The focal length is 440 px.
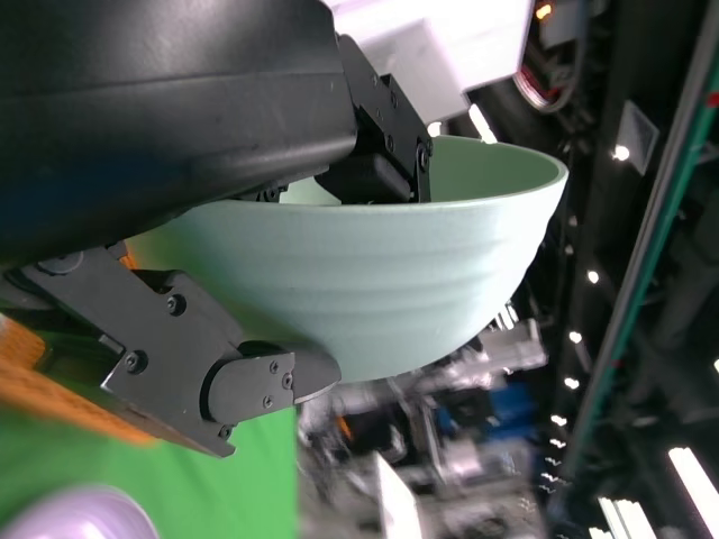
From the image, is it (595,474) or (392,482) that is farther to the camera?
(595,474)

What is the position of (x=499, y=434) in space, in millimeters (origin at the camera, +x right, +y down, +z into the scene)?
(1713, 2114, 5645)

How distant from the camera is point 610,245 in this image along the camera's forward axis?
4266 millimetres

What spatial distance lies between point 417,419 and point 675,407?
2.68 metres

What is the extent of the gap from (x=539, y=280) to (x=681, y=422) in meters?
2.18

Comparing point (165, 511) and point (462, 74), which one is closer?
point (165, 511)

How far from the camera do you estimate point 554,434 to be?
5.53 meters

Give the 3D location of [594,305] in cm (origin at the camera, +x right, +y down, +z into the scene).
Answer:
(250.8, 39.1, 479.6)

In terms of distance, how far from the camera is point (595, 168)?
4.07m

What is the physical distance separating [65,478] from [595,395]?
579.0 cm

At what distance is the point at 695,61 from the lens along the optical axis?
2.56m

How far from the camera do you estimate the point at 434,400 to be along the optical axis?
2.88m

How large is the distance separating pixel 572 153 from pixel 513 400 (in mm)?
3175

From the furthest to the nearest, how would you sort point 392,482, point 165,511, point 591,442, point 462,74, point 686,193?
1. point 591,442
2. point 686,193
3. point 462,74
4. point 392,482
5. point 165,511

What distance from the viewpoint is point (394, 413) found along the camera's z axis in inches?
118.49

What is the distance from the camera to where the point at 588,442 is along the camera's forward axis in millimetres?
5477

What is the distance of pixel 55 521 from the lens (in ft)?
1.04

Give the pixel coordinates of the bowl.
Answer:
[382,282]
